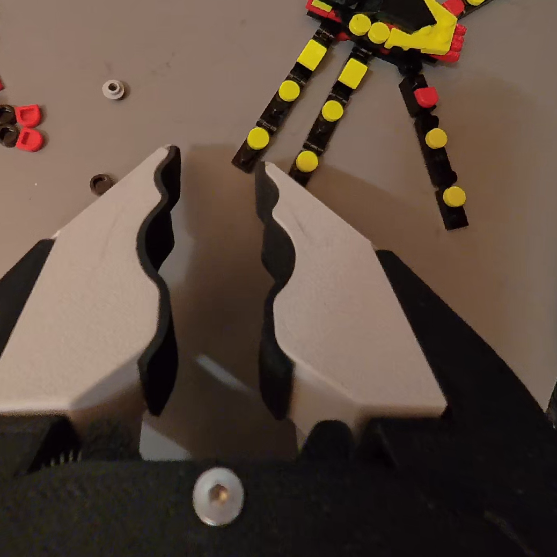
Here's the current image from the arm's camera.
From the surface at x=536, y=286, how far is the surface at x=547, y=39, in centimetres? Close to 11.7 centimetres.
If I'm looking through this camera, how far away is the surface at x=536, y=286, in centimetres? Close to 18.8 centimetres.
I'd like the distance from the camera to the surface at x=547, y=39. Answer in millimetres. The depth is 201 millimetres.
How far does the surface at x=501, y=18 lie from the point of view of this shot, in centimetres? 19.6 centimetres or so.
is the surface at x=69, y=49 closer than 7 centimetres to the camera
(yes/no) no
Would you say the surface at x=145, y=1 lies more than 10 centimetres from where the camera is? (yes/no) yes
